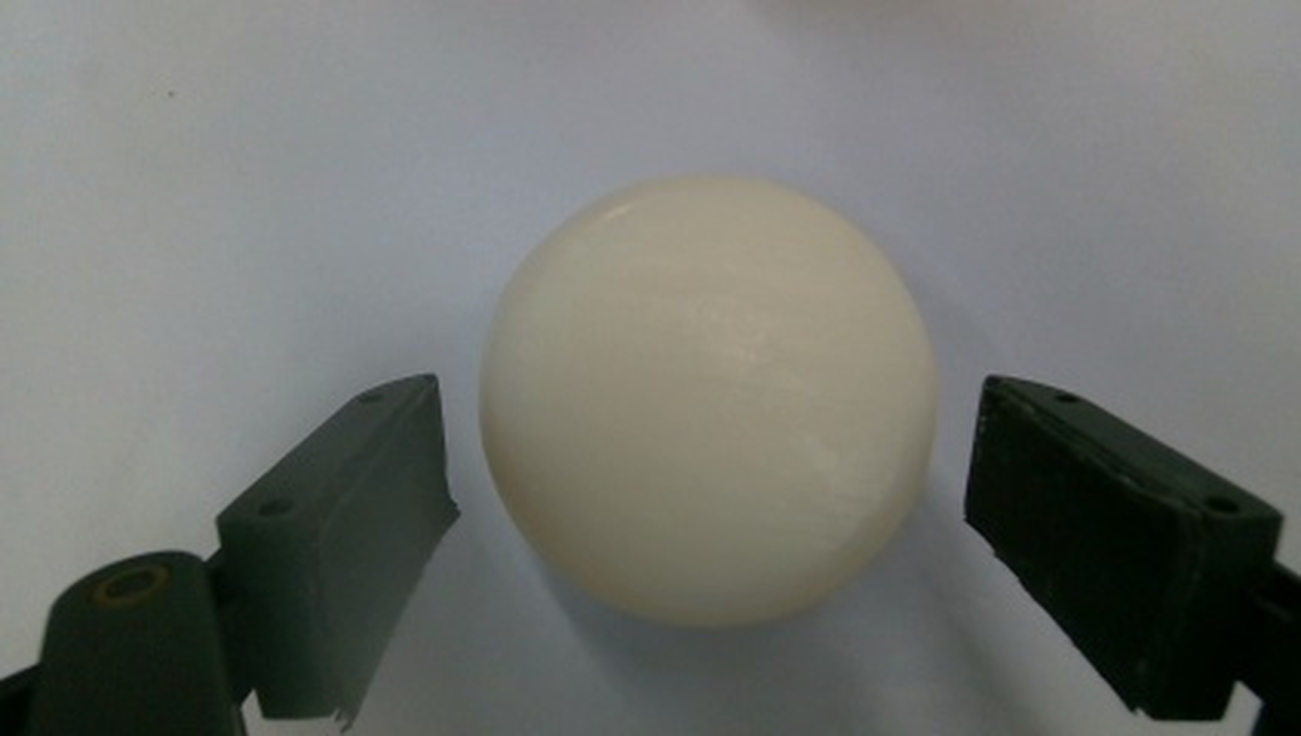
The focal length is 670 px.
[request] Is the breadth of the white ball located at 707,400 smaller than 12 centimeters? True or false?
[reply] True.
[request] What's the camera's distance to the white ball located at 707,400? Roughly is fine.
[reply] The depth is 9 centimeters.
